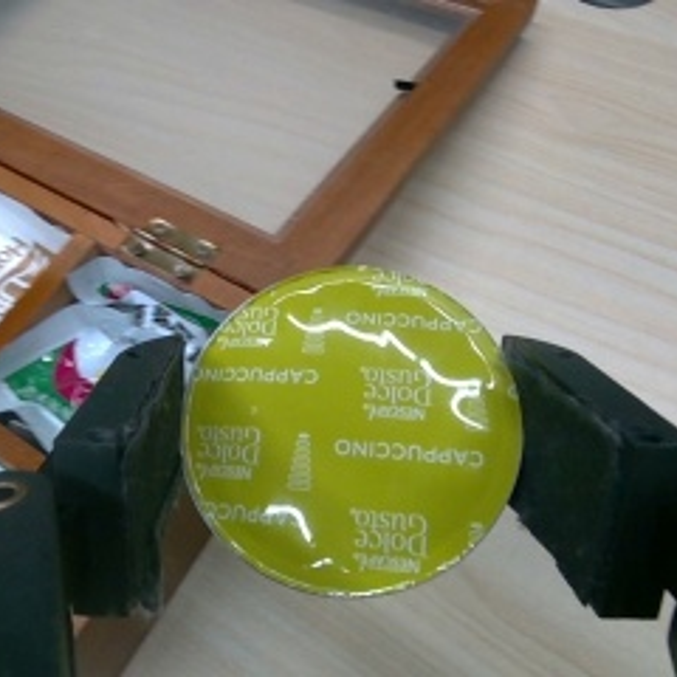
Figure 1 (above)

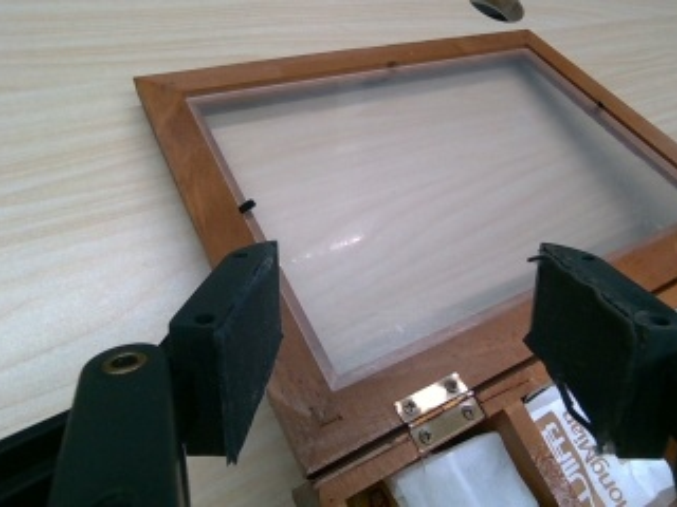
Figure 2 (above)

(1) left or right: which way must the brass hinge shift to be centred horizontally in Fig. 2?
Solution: left
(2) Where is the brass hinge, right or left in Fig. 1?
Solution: left
